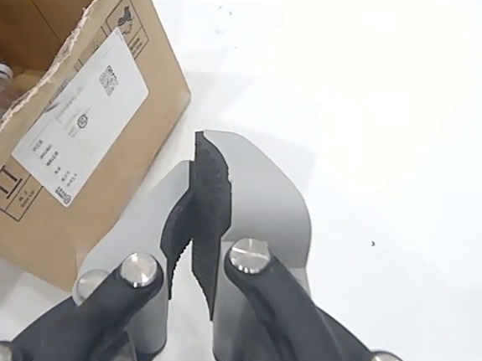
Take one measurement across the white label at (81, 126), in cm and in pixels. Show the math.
True size ≈ 12.1 cm
Opposite edges: (38, 181), (134, 60)
Size in pixels = √((134 − 38)² + (181 − 60)²) = 154 px
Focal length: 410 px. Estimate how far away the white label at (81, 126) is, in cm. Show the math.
Depth = focal length × true size ÷ size in pixels = 410 × 12.1 ÷ 154 = 32.2 cm
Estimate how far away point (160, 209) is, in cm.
10.6
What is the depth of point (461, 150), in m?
0.327
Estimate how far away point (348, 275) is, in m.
0.303
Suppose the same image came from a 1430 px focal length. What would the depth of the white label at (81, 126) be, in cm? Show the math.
Depth = focal length × true size ÷ size in pixels = 1430 × 12.1 ÷ 154 = 112.4 cm
